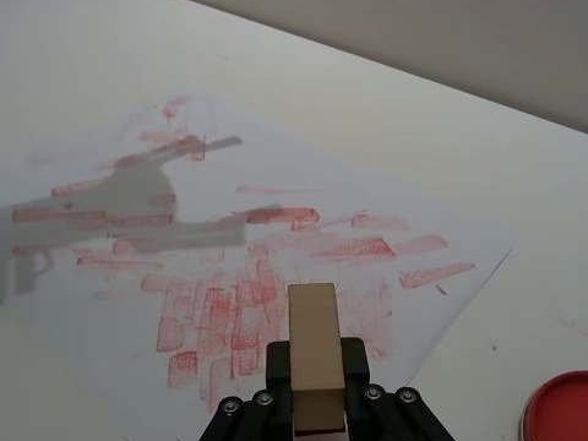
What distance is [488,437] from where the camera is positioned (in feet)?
0.583

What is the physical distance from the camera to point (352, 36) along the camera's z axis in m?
0.463

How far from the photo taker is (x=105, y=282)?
0.794ft

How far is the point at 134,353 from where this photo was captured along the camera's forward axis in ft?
0.688

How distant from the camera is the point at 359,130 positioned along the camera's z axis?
1.147 ft

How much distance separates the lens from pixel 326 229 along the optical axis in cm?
26.9

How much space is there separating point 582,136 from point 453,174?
0.114 metres

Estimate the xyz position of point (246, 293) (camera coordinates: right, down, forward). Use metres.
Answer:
(-0.023, 0.036, 0.235)

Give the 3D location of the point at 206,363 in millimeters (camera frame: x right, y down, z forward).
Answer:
(-37, 61, 205)

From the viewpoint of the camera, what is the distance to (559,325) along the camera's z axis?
21.9 centimetres

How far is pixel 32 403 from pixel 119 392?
34mm

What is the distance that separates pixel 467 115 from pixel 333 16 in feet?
0.598

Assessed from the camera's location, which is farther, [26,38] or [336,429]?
[26,38]

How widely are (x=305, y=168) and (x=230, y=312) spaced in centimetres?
12.3

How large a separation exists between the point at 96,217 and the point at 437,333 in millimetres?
198

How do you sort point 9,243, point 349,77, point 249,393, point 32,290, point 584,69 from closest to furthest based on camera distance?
point 249,393, point 32,290, point 9,243, point 584,69, point 349,77

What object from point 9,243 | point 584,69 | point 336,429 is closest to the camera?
point 336,429

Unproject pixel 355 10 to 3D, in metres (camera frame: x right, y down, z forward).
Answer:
(0.058, -0.196, 0.450)

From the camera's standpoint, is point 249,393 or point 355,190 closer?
point 249,393

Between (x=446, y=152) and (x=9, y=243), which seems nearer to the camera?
(x=9, y=243)

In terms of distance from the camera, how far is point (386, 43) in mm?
443

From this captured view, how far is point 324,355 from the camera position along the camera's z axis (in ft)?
0.505

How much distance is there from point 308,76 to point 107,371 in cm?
30.0
